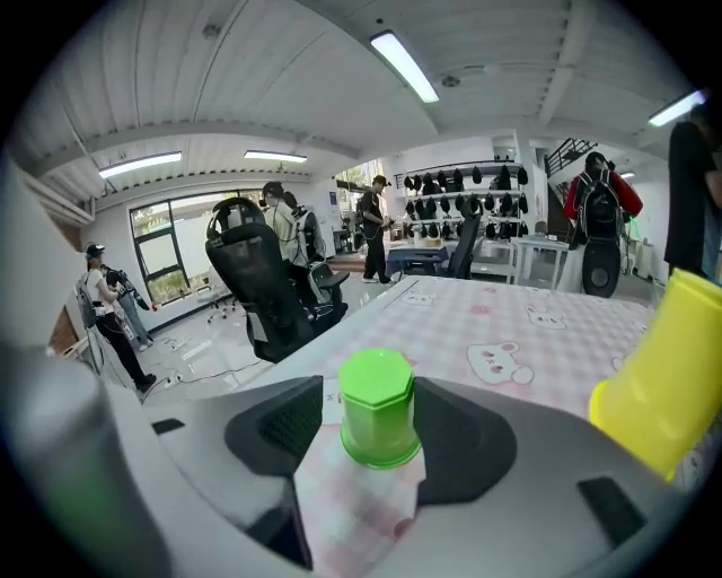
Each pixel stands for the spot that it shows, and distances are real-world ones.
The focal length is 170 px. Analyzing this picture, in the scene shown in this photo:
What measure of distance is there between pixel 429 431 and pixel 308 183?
5.67 metres

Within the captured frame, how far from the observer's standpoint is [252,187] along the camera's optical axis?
11.097 feet

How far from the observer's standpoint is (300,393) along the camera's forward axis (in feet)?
0.25

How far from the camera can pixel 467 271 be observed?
3.876 feet

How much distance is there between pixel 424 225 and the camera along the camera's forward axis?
275.8cm

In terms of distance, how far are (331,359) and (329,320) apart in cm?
75.0

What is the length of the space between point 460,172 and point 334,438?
3.29 meters

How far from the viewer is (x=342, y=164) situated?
3.68m

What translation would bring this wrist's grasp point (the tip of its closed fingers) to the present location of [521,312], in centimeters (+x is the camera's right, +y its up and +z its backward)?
(30.7, 2.0, -15.1)

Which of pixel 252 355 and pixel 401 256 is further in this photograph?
pixel 401 256

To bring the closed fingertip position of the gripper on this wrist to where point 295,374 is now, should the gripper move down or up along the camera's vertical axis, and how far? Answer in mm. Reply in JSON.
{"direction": "down", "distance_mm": 53}

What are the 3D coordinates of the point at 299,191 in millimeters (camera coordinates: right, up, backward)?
(-1852, 2929, -4226)

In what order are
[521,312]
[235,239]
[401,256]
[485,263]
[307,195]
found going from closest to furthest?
[521,312], [235,239], [401,256], [485,263], [307,195]

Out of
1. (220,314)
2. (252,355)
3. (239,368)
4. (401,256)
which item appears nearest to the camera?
(239,368)

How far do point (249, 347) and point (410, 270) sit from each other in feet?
7.13

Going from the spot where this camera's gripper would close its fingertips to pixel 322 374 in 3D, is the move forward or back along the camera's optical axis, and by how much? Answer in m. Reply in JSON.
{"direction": "forward", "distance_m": 0.097}

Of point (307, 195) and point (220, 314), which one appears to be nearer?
point (220, 314)

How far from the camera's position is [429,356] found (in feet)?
0.69

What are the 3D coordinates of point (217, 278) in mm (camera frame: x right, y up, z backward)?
(-2556, 284, -2402)

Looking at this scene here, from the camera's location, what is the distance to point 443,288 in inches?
16.42

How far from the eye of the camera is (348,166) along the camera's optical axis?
366.2cm

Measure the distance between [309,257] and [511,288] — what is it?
139.7cm

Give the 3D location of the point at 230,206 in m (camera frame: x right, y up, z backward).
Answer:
(-0.532, 0.352, -0.528)

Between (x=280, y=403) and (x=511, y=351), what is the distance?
265 millimetres

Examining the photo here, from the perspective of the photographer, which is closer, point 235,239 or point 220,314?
point 235,239

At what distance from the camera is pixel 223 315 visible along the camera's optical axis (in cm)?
240.4

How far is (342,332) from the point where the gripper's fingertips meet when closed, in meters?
0.18
